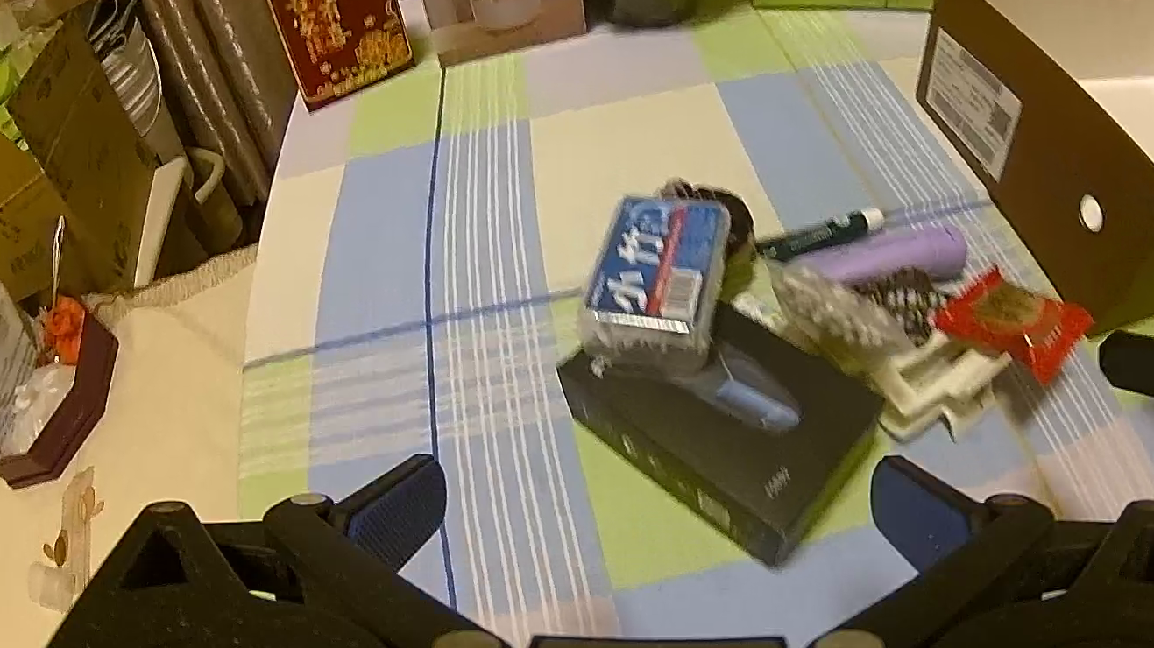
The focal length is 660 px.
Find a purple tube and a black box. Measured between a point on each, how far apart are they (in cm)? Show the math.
Purple tube: pixel (937, 253), depth ~ 34.9 cm
Black box: pixel (757, 439), depth ~ 26.2 cm
Gap in the image plane ~ 14.5 cm
Depth gap = 34.9 - 26.2 = 8.7 cm
Straight-line distance = sqrt(gap in the image plane**2 + depth gap**2) = sqrt(14.5**2 + 8.7**2) = 16.9 cm
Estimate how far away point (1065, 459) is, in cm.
28.8
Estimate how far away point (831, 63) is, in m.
0.505
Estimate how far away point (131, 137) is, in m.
0.954
